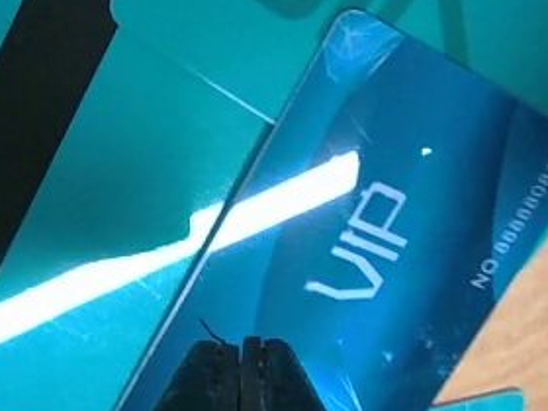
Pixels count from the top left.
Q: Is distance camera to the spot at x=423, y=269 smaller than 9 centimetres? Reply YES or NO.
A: NO
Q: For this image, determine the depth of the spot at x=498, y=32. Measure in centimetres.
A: 11.5 centimetres
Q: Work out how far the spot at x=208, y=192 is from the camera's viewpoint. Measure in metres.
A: 0.112 metres
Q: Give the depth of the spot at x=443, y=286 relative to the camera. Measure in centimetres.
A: 13.3 centimetres
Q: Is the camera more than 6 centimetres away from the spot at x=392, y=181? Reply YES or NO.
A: YES
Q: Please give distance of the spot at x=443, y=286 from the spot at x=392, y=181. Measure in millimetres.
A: 23 millimetres
